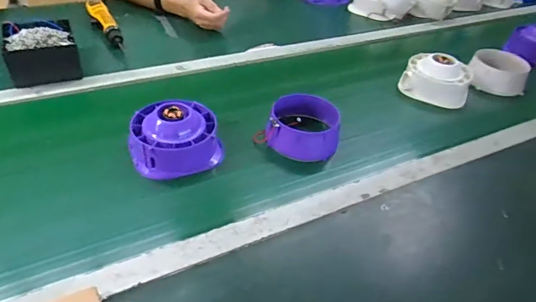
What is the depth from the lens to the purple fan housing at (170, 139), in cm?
61.7
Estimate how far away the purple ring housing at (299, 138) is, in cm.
66.3
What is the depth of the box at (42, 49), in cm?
76.4
